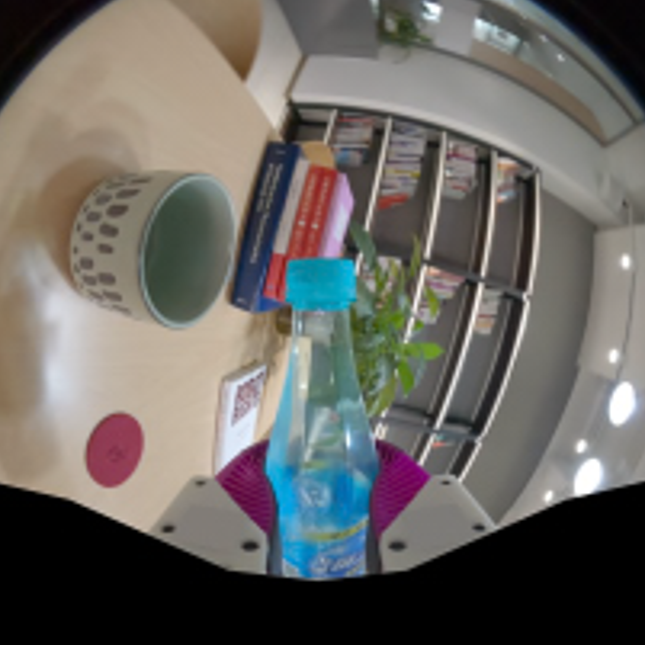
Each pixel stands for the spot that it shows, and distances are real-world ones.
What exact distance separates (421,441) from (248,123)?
2.269 metres

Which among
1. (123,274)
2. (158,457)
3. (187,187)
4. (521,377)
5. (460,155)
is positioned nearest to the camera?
(123,274)

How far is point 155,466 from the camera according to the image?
26.9 cm

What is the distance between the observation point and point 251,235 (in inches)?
14.59

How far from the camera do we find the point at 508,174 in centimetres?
156.6

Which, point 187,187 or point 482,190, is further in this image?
point 482,190

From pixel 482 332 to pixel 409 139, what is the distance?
151.6 centimetres

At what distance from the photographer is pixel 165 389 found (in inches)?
10.99

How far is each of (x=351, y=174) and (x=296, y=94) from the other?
2.658ft

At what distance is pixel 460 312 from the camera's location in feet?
6.349

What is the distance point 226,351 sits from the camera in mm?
420

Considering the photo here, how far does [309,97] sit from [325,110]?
0.684 ft

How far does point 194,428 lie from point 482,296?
6.412 ft

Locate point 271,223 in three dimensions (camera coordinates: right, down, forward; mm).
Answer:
(-70, -137, 365)

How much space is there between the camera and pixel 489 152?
156.8 cm

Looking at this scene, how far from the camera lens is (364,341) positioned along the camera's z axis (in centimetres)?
50.1

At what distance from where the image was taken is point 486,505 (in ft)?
6.732

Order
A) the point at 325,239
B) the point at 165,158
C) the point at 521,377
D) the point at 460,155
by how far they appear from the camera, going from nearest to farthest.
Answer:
the point at 165,158 → the point at 325,239 → the point at 460,155 → the point at 521,377

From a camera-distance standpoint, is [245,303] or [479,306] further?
[479,306]

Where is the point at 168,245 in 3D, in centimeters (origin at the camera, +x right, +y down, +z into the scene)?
(-12.6, -6.4, 19.9)

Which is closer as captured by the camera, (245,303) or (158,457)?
(158,457)

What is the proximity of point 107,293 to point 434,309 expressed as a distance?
2.346 ft

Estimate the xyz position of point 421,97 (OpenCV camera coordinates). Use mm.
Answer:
(729, -1636, 1425)
